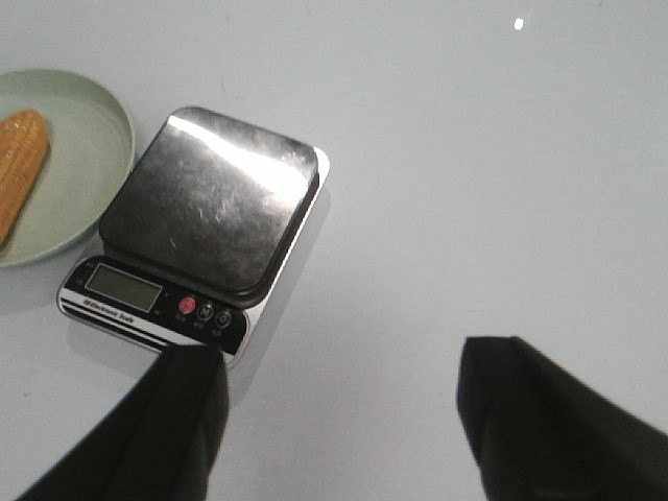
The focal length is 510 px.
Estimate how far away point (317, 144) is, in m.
0.478
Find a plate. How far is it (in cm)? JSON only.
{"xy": [87, 167], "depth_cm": 45.5}
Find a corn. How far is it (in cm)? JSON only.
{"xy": [24, 138], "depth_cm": 42.6}
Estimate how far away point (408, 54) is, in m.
0.534
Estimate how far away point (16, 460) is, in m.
0.351
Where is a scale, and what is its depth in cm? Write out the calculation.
Position in the image: (200, 229)
Edges: (140, 344), (245, 123)
Apparent span = sqrt((245 - 140)**2 + (344 - 123)**2) = 245 px
Physical span ~ 19.6 cm
Depth = focal length * physical span / apparent span = 510 * 19.6 / 245 = 40.8 cm
